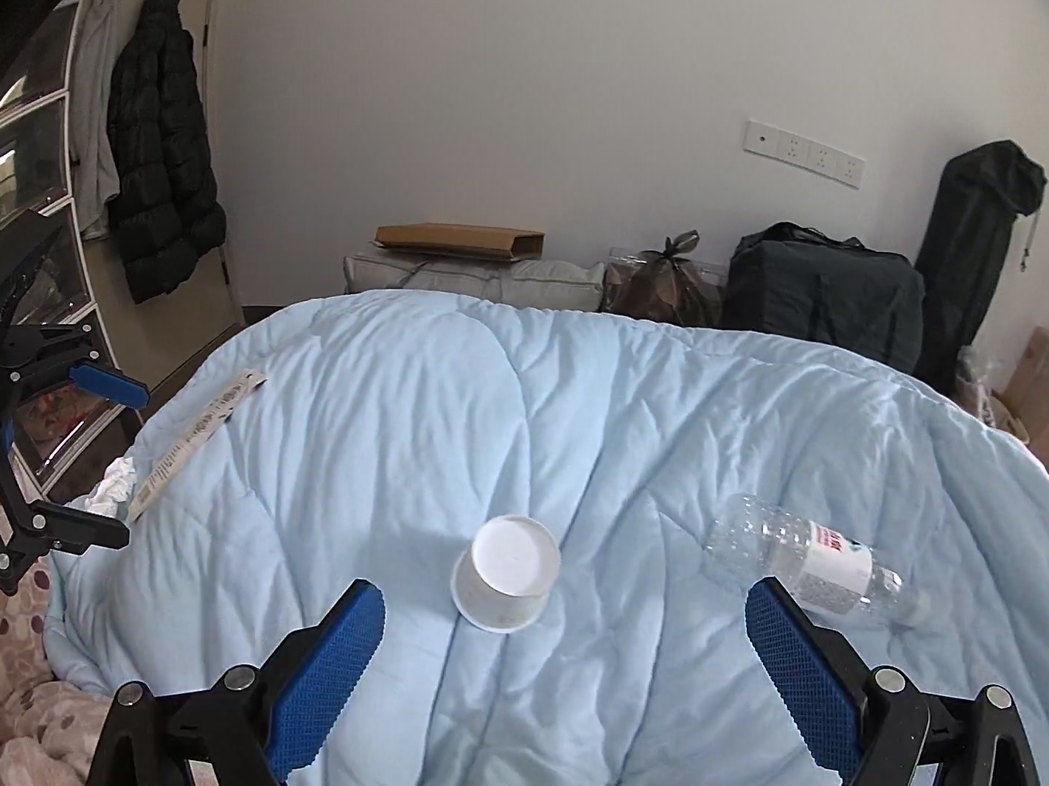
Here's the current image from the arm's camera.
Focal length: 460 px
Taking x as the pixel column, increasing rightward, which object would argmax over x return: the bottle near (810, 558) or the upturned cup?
the bottle
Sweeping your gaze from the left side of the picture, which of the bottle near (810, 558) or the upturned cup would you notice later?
the bottle
